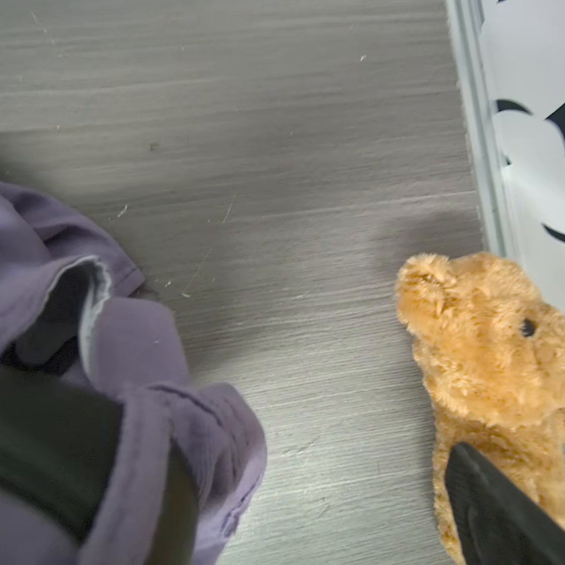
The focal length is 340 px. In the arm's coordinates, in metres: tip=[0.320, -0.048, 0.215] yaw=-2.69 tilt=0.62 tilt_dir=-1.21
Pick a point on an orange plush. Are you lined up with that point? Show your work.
Orange plush: at (504, 358)
Going straight down, the gripper lands at: (294, 367)
Error right in the picture ≈ 0.135 m
Error up in the picture ≈ 0.015 m
Picture right, in the arm's axes = (cos(yaw), sin(yaw)) = (cos(-2.69), sin(-2.69)) = (-0.900, -0.436)
Picture up, in the arm's axes = (-sin(yaw), cos(yaw)) = (0.436, -0.900)
Move = error right * picture right + error up * picture up = 0.135 * (-0.900, -0.436) + 0.015 * (0.436, -0.900) = (-0.115, -0.072) m
Goal = tip + move = (0.320, -0.048) + (-0.115, -0.072) = (0.205, -0.120) m
Distance to move = sqrt((-0.115)^2 + (-0.072)^2) = 0.136 m
Lined up (within 0.02 m)? 0.136 >= 0.02, so no
